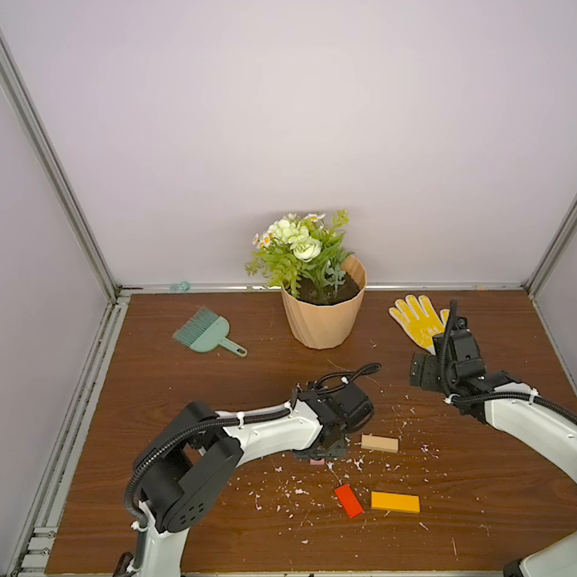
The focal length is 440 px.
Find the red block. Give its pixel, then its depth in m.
(348, 499), 0.861 m
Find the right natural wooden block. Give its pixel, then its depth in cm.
(383, 443), 93.2 cm
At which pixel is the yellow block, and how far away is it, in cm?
(392, 500), 85.7 cm
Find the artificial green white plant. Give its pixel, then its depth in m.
(311, 261), 0.876 m
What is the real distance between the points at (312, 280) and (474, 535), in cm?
59.6
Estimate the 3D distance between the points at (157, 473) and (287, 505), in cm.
41.6
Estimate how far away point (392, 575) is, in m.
0.80
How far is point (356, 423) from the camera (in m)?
0.76
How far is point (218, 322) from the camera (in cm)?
115.6
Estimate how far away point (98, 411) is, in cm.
100.3
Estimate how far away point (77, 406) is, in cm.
106.4
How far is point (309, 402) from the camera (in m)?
0.69
